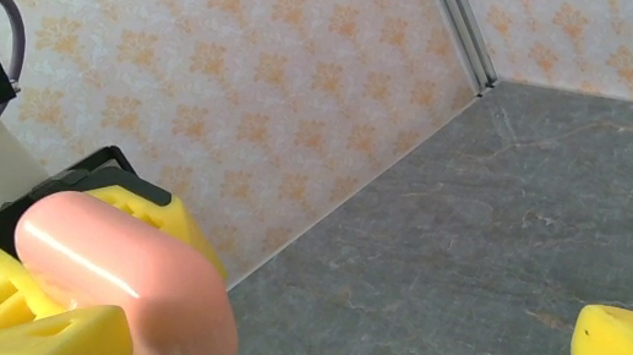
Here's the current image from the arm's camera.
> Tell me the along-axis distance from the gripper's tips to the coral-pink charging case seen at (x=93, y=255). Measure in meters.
It's 0.016 meters.
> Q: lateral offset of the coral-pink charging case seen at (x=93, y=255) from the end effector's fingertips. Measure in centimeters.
5.7 centimeters to the left to line up with the coral-pink charging case seen at (x=93, y=255).
